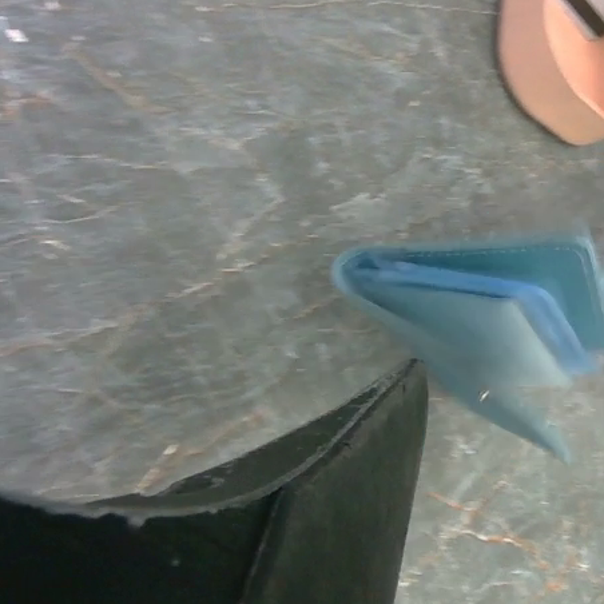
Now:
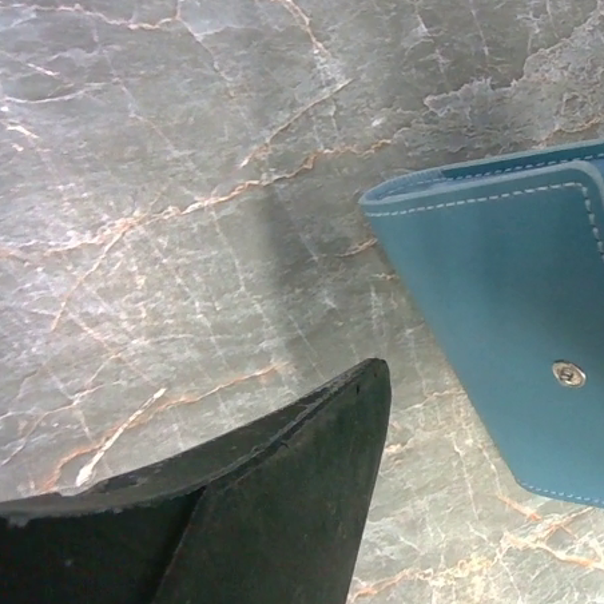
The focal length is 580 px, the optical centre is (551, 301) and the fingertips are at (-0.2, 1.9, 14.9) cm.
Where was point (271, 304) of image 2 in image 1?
[251, 360]
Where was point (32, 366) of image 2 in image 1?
[61, 442]
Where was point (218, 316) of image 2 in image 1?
[213, 375]
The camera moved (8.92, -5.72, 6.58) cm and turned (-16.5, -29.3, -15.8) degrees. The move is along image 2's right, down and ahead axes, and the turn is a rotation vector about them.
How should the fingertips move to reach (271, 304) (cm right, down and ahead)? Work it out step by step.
Same point in image 1: (251, 360)
Lens distortion: small
Without the rotation = (251, 360) rotated by (16.5, 29.3, 15.8) degrees = (584, 155)
Shift in x = 584 - 271 = 313 px
Pixels from centre = 584 - 551 = 33 px
Depth = (focal length · move right - pixels from centre · move ahead) / shift = (580 · 8.92 - 33 · 6.58) / 313 = (5173.6 - 217.14) / 313 = 4956.46 / 313 = 15.8 cm
Right of the camera = (x - centre x) · depth / focal length = (271 - 551) · 15.8 / 580 = -7.6 cm
Down from the camera = (y - centre y) · depth / focal length = (304 - 301) · 15.8 / 580 = 0.1 cm
Offset = (right, down, depth) - fingertips = (-7.6, 0.1, 15.8) - (-0.2, 1.9, 14.9) = (-7.4, -1.8, 0.9) cm
Would closing now pinch that exact spot? no
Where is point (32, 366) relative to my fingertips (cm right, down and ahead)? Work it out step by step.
Same point in image 1: (61, 442)
Lens distortion: small
Without the rotation = (61, 442) rotated by (16.5, 29.3, 15.8) degrees = (444, 187)
Shift in x = 444 - 32 = 412 px
Pixels from centre = 444 - 551 = -107 px
Depth = (focal length · move right - pixels from centre · move ahead) / shift = (580 · 8.92 - (-107) · 6.58) / 412 = (5173.6 - (-704.06)) / 412 = 5877.66 / 412 = 14.3 cm
Right of the camera ≈ -13.0 cm
Down from the camera ≈ 1.6 cm
Offset = (right, down, depth) - fingertips = (-13.0, 1.6, 14.3) - (-0.2, 1.9, 14.9) = (-12.8, -0.3, -0.6) cm
Would closing now pinch that exact spot? no
